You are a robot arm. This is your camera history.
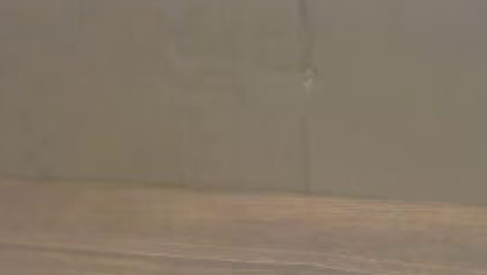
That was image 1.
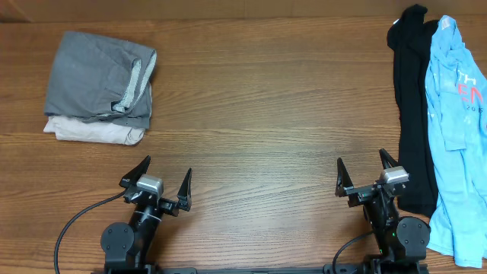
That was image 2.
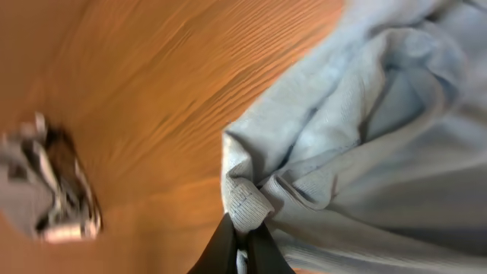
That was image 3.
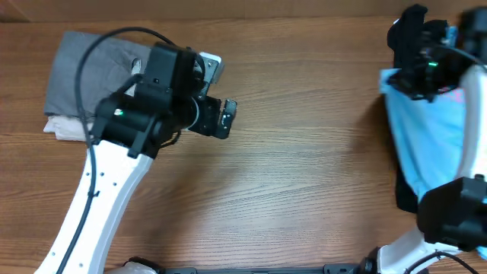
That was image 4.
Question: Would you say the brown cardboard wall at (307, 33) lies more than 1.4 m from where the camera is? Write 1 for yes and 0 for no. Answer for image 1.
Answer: 0

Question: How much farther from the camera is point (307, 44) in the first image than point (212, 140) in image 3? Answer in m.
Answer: 0.209 m

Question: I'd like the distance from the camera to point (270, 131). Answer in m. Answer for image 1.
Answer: 0.631 m

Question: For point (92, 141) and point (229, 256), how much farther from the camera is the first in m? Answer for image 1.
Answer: 0.170 m

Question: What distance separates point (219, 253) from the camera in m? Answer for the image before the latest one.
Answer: 0.063 m

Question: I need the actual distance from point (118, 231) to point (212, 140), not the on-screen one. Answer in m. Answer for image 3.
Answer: 0.379 m

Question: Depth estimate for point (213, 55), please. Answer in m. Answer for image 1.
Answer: 0.618 m

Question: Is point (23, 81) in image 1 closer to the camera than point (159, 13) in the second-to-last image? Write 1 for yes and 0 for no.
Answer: 0

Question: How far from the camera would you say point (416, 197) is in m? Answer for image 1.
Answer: 0.613 m

